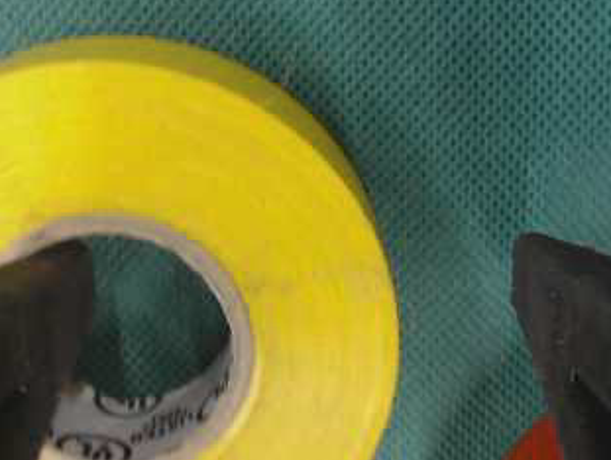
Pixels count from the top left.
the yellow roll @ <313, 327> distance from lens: 16.6 centimeters
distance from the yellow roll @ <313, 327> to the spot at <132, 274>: 2.9 centimeters
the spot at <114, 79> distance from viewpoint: 15.6 centimeters
